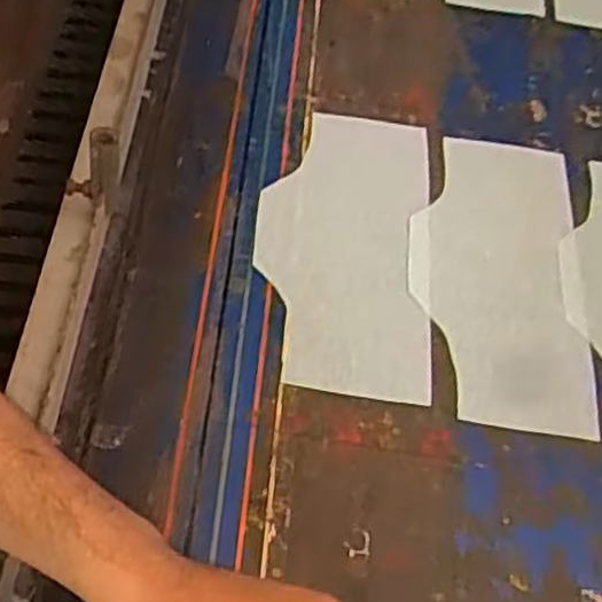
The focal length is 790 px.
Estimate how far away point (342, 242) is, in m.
0.626
